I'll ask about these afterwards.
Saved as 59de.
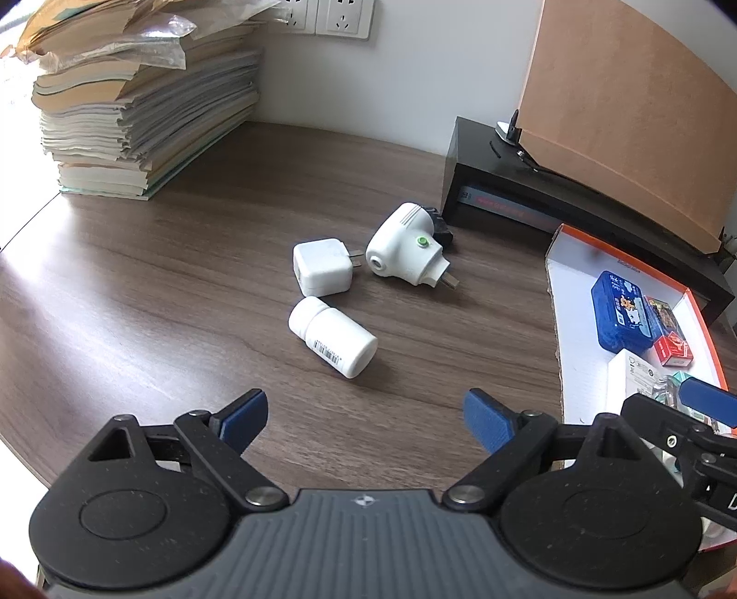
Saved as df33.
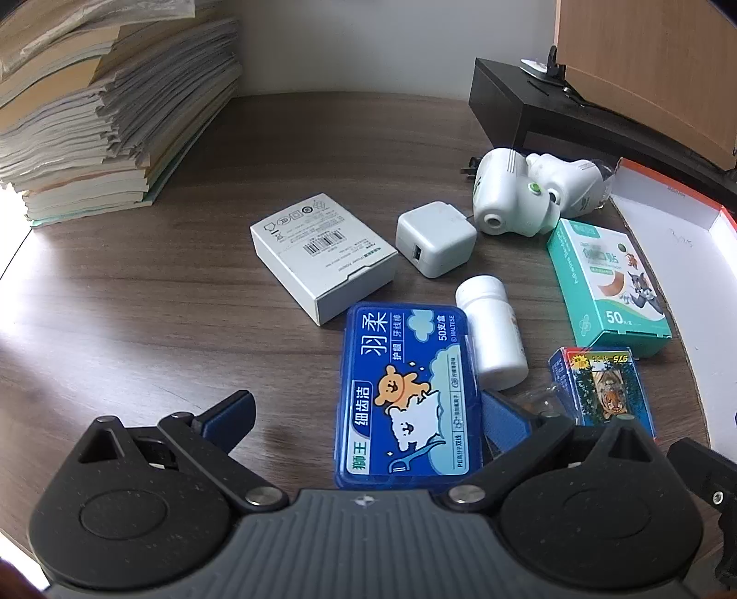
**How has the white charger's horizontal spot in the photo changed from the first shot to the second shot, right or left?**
right

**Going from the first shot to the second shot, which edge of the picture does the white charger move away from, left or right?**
left

